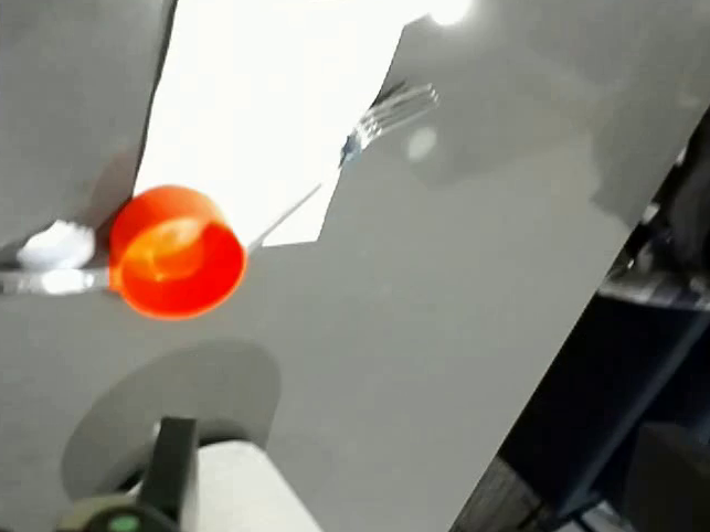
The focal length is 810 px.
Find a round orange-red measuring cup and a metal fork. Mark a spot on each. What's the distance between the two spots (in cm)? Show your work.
Round orange-red measuring cup: pixel (181, 258), depth ≈ 46.6 cm
Metal fork: pixel (392, 115), depth ≈ 51.8 cm
Gap in the image plane ≈ 16.2 cm
Depth gap = 51.8 - 46.6 = 5.2 cm
Straight-line distance = √(gap in the image plane² + depth gap²) = √(16.2² + 5.2²) = 17.0 cm
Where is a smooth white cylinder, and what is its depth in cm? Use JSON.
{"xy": [269, 530], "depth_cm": 60.8}
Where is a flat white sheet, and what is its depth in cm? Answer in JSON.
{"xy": [256, 88], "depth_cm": 43.9}
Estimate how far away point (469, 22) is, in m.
0.499
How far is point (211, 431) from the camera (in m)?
0.648
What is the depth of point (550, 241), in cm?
74.7
